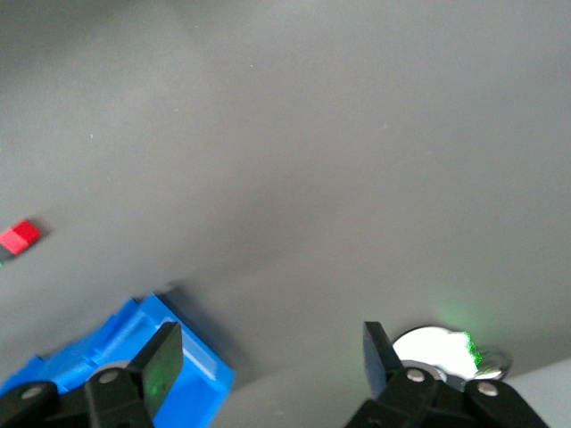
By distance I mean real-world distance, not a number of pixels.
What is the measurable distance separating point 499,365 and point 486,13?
716mm

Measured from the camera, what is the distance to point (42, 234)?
0.60 metres

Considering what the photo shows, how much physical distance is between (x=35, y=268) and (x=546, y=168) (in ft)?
3.03

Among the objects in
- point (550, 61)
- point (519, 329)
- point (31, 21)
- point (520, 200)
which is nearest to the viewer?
point (31, 21)

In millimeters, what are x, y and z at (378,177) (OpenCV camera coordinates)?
(152, -63, 579)

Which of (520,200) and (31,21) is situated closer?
(31,21)

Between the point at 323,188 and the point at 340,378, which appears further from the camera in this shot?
the point at 340,378

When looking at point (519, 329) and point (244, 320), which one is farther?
point (519, 329)

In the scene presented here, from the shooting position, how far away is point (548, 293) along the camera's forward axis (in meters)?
0.70

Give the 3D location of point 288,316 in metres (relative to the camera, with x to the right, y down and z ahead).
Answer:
(0.002, 0.204, 0.699)

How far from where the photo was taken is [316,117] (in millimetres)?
532

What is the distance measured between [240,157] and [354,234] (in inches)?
9.64

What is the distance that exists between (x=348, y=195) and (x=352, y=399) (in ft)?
1.73

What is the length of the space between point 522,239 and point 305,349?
48.2cm

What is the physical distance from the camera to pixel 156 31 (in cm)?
47.1

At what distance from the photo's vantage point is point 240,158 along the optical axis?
553 millimetres

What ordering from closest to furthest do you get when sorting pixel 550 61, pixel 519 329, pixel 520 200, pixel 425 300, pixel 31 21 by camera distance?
pixel 31 21 → pixel 550 61 → pixel 520 200 → pixel 425 300 → pixel 519 329

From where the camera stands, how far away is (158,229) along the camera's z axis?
60.2 cm

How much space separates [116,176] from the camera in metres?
0.56

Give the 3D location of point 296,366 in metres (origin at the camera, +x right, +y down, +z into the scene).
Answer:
(0.020, 0.334, 0.762)

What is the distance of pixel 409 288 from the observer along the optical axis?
682mm

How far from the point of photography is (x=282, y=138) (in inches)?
21.37

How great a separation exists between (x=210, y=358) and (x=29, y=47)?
23.33 inches
